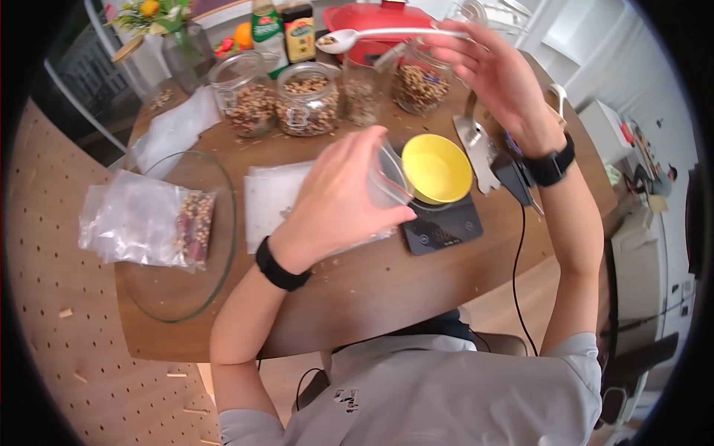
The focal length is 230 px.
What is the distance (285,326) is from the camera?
32.5cm

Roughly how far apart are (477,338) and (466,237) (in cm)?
38.1

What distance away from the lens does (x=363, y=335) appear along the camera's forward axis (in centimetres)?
33.2

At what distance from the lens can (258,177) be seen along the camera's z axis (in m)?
0.358

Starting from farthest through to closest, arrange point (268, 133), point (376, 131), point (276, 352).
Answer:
point (268, 133) > point (276, 352) > point (376, 131)

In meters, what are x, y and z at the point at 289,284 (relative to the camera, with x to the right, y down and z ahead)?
(-0.066, 0.061, 0.215)

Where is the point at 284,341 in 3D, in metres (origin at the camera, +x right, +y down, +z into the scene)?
(-0.116, 0.192, 0.319)

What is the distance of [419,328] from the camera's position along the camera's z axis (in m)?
0.439

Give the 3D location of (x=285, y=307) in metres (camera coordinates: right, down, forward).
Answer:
(-0.112, 0.135, 0.333)

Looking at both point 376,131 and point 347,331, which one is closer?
point 376,131

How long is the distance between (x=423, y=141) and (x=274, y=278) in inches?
11.64

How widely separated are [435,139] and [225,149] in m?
0.392

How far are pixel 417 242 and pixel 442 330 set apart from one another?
0.757 ft

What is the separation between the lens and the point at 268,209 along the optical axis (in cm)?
35.2

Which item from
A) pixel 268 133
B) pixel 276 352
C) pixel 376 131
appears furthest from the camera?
pixel 268 133

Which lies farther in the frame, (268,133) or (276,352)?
(268,133)

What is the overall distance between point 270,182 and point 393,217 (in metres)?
0.237

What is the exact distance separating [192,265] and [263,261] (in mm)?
202

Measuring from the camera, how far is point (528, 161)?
0.617 ft

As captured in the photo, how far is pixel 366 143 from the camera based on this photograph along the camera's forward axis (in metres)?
0.212

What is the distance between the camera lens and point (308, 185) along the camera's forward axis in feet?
0.728

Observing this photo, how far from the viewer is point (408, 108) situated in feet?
1.386
